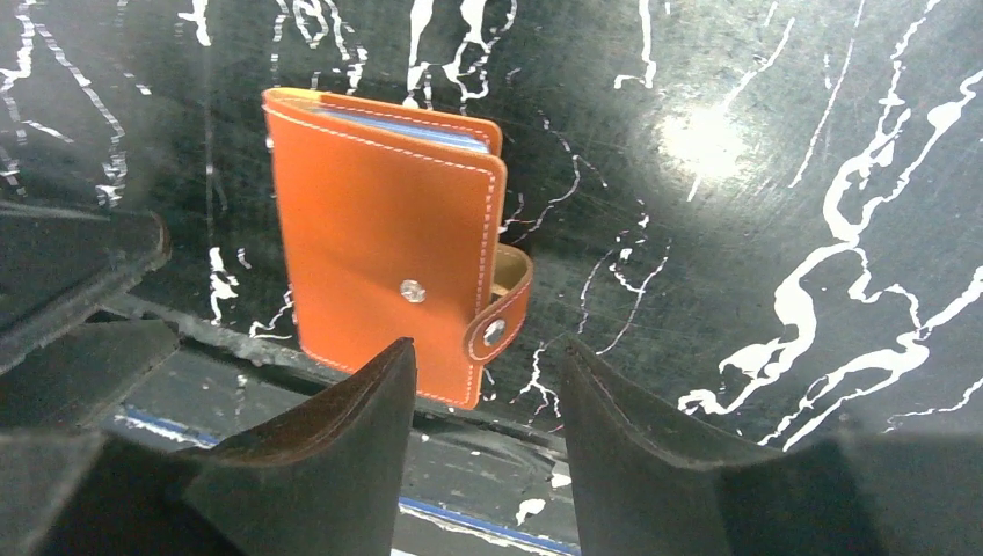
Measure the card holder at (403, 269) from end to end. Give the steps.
Physical span ~ 10.7 cm
Edge pixels: (384, 103), (429, 397)
Span in the image = sqrt((429 - 384)**2 + (397 - 103)**2) = 297 px
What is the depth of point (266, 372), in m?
0.255
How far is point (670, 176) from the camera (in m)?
0.157
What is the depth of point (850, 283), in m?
0.170
